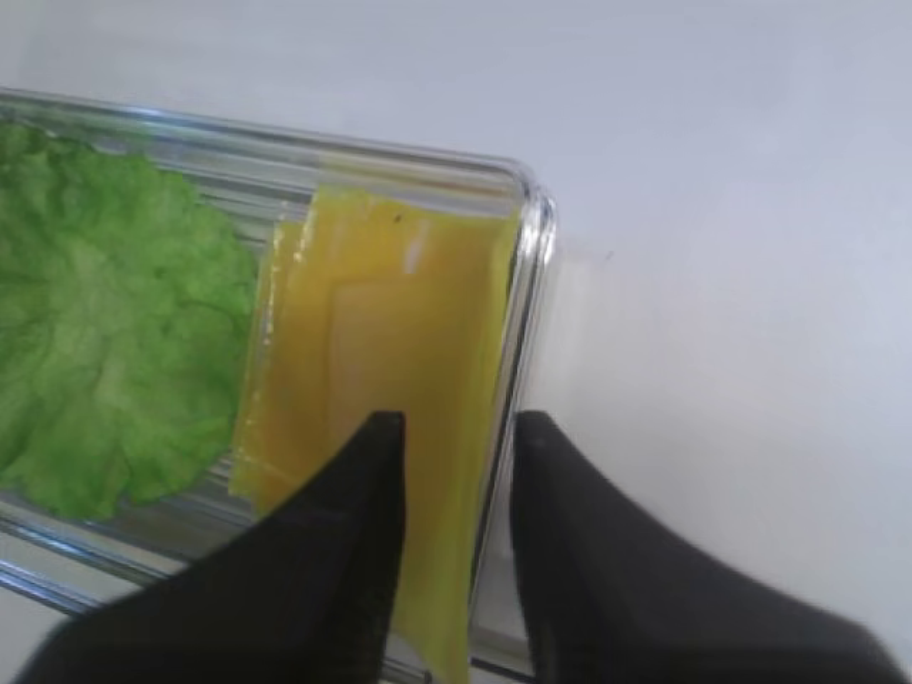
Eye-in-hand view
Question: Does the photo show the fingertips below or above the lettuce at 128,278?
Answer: below

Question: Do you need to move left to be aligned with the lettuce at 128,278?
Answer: yes

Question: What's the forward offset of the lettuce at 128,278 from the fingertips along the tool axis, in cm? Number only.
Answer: 11.2

